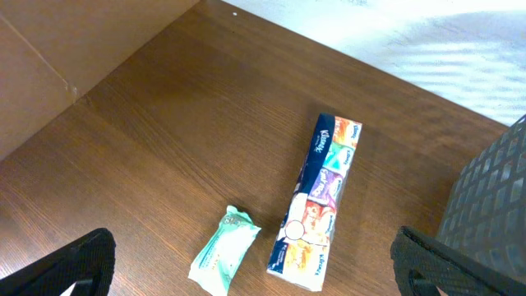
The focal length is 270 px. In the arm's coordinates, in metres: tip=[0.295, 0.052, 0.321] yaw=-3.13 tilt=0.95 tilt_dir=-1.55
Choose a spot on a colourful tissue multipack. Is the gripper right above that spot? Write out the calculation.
Colourful tissue multipack: pixel (302, 245)
Spot straight below the gripper: (263, 280)
Gap right in the picture ≈ 0.050 m
Gap up in the picture ≈ 0.041 m
Picture right, in the arm's axes = (cos(yaw), sin(yaw)) = (cos(-3.13), sin(-3.13)) = (-1.000, -0.012)
Picture up, in the arm's axes = (-sin(yaw), cos(yaw)) = (0.012, -1.000)
Move = gap right × picture right + gap up × picture up = 0.050 × (-1.000, -0.012) + 0.041 × (0.012, -1.000) = (-0.050, -0.042) m
Target = tip + move = (0.295, 0.052) + (-0.050, -0.042) = (0.245, 0.010) m
Length of the move = √((-0.050)² + (-0.042)²) = 0.065 m
Lined up (within 0.02 m)? 0.065 ≥ 0.02, so no
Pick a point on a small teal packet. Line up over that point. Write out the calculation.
Small teal packet: pixel (216, 263)
Spot straight below the gripper: (263, 280)
Gap right in the picture ≈ -0.065 m
Gap up in the picture ≈ 0.020 m
Picture right, in the arm's axes = (cos(yaw), sin(yaw)) = (cos(-3.13), sin(-3.13)) = (-1.000, -0.012)
Picture up, in the arm's axes = (-sin(yaw), cos(yaw)) = (0.012, -1.000)
Move = gap right × picture right + gap up × picture up = -0.065 × (-1.000, -0.012) + 0.020 × (0.012, -1.000) = (0.065, -0.019) m
Target = tip + move = (0.295, 0.052) + (0.065, -0.019) = (0.360, 0.033) m
Length of the move = √(0.065² + (-0.019)²) = 0.068 m
Already lined up (within 0.02 m)? 0.068 ≥ 0.02, so no
